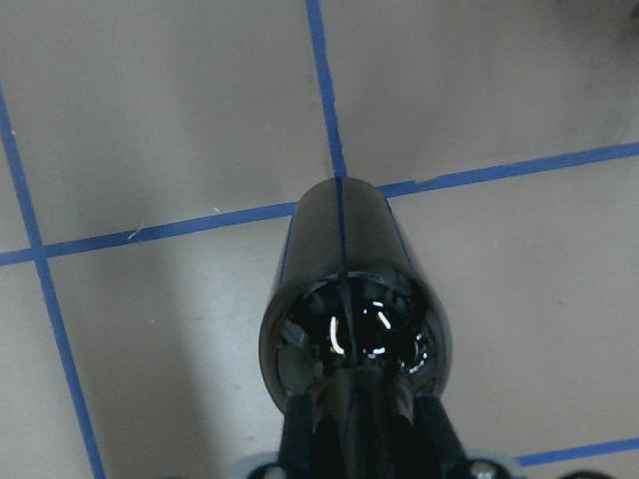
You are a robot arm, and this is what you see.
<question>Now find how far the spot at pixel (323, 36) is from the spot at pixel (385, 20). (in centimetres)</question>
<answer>I get 4.6 centimetres.</answer>
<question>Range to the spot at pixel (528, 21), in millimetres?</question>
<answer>The depth is 373 millimetres.</answer>
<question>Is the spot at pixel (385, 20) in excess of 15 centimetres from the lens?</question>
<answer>yes</answer>
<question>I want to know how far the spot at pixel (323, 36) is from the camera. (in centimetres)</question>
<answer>Estimated at 37.9 centimetres.</answer>
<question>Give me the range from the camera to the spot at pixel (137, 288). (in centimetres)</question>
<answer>Around 41.8 centimetres.</answer>
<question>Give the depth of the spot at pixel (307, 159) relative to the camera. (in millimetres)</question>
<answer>Its depth is about 396 millimetres.</answer>
